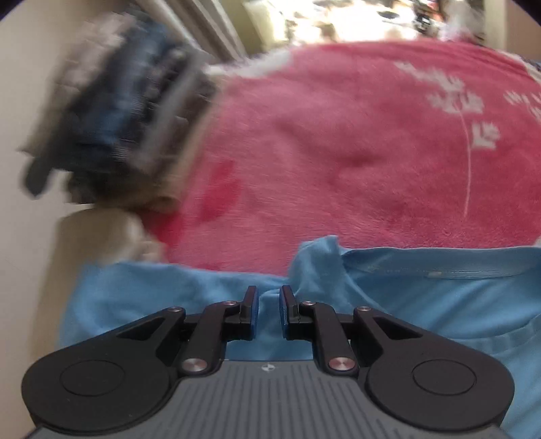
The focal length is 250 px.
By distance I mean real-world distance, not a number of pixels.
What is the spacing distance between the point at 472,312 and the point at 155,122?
334 mm

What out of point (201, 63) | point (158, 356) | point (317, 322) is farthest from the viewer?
point (201, 63)

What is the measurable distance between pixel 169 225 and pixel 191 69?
0.728 feet

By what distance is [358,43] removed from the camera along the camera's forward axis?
11.42 inches

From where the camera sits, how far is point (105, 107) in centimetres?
18.3

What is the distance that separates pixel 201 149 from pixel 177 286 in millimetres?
173

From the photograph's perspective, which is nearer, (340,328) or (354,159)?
(340,328)

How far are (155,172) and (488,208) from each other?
31.8cm

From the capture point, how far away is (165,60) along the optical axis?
0.801 ft

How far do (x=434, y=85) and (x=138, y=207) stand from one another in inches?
14.19

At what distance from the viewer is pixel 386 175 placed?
17.9cm

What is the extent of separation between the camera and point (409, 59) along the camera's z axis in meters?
0.237

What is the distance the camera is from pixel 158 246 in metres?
0.222

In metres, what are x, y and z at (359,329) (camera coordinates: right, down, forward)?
(0.029, 0.033, 0.079)

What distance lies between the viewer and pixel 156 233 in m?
0.234

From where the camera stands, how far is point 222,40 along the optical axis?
1041mm

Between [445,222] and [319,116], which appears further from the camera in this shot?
[319,116]

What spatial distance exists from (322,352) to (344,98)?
0.844 feet

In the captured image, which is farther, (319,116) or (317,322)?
(319,116)

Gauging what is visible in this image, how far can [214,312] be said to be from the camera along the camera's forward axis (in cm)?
8.8

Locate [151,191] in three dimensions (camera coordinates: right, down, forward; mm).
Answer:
(-134, -45, 249)

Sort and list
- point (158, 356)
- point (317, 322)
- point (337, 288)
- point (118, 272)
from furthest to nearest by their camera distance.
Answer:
point (118, 272), point (337, 288), point (317, 322), point (158, 356)

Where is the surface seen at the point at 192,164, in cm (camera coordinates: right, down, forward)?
(-9.2, -7.7, 26.8)
